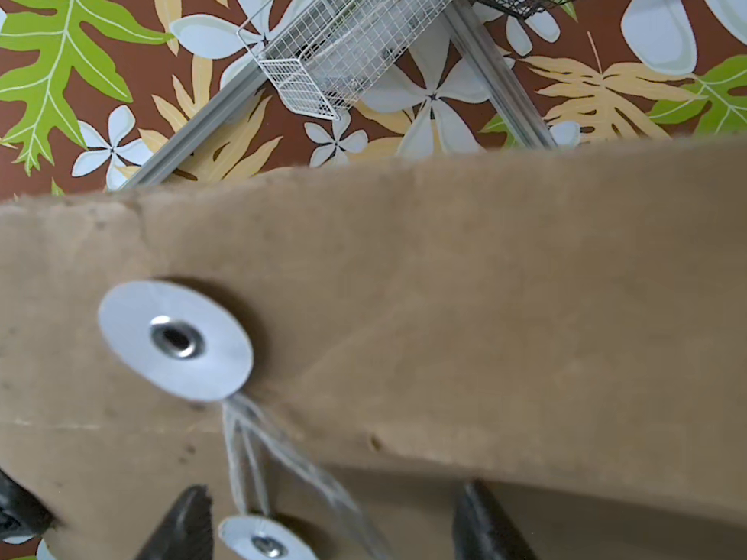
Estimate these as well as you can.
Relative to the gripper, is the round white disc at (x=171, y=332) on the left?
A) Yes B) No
A
